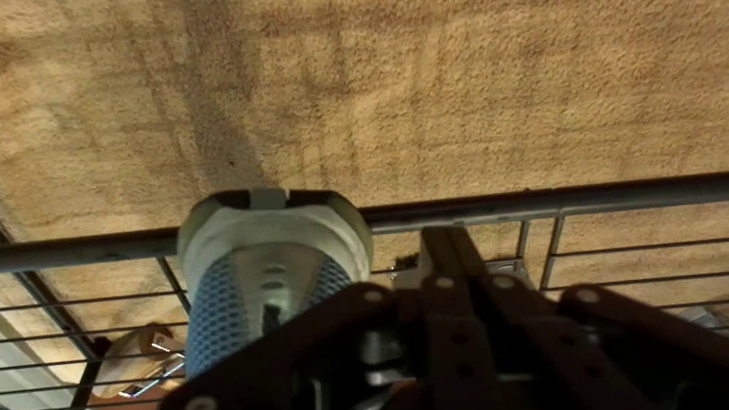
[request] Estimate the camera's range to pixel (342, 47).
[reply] 334 mm
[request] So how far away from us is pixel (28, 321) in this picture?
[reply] 520 mm
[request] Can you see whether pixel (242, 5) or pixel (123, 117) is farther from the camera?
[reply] Pixel (123, 117)
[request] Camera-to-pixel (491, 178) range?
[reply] 412 mm
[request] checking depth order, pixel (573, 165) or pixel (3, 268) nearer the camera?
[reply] Pixel (3, 268)
